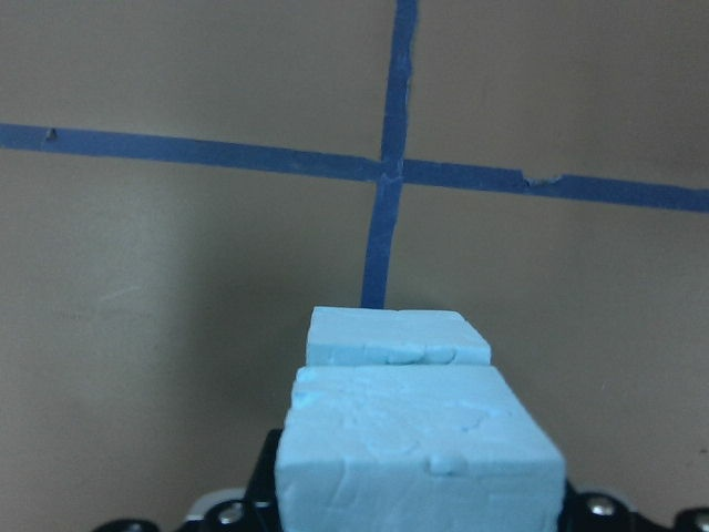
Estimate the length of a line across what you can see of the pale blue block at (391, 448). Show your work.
Actual span: about 6.2 cm
Edges: (279, 448), (555, 448)
Span in pixels = 555 - 279 = 276 px
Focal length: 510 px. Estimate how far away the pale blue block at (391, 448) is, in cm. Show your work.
Depth = focal length * actual span / span in pixels = 510 * 6.2 / 276 = 11.5 cm
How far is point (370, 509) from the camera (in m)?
0.111
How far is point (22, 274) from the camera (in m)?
0.216
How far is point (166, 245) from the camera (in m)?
0.215
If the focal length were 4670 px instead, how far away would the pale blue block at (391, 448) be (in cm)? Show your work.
Depth = focal length * actual span / span in pixels = 4670 * 6.2 / 276 = 104.9 cm
